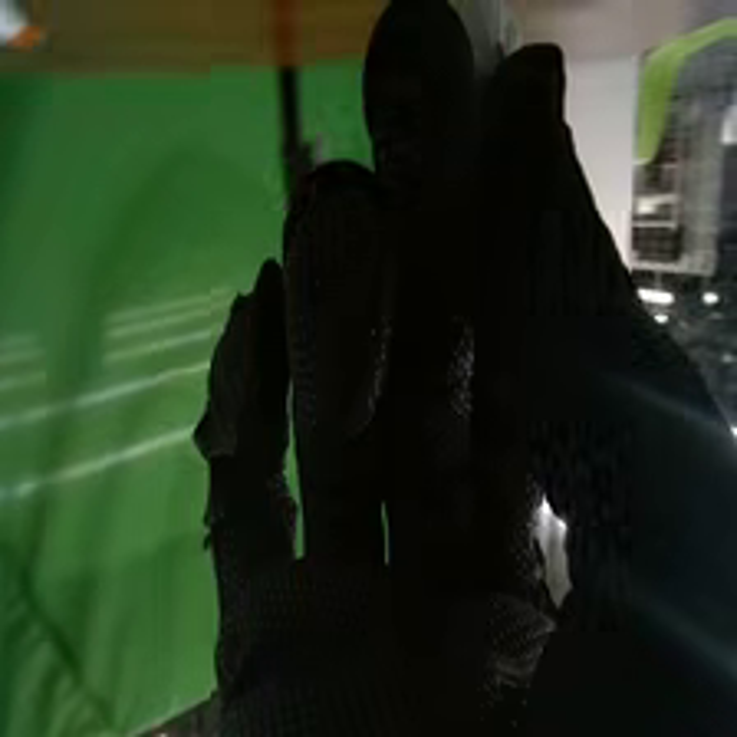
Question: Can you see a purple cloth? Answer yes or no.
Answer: no

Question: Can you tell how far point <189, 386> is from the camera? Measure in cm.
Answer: 115.1 centimetres

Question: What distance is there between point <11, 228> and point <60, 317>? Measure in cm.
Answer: 15.1 centimetres

